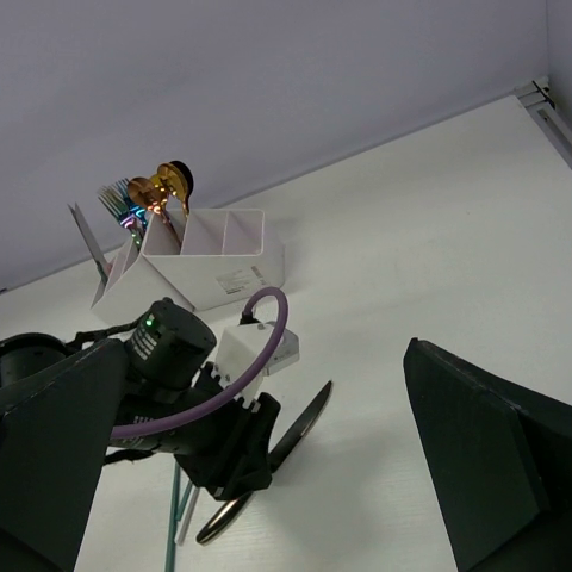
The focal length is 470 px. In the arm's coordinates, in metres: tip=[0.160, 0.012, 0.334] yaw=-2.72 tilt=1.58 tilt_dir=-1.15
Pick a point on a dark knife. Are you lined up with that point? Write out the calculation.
Dark knife: pixel (224, 513)
Where the gripper would land, going straight down: (445, 559)
Error right in the image ~ -0.206 m
Error up in the image ~ 0.058 m
Image right, in the arm's axes = (cos(yaw), sin(yaw)) = (cos(-2.72), sin(-2.72)) = (-0.912, -0.409)
Image up, in the arm's axes = (-sin(yaw), cos(yaw)) = (0.409, -0.912)
Move = error right * image right + error up * image up = -0.206 * (-0.912, -0.409) + 0.058 * (0.409, -0.912) = (0.212, 0.031) m
Target = tip + move = (0.160, 0.012) + (0.212, 0.031) = (0.372, 0.043) m
Distance to move = sqrt(0.212**2 + 0.031**2) = 0.214 m
Lined up (within 0.02 m)? 0.214 >= 0.02, so no
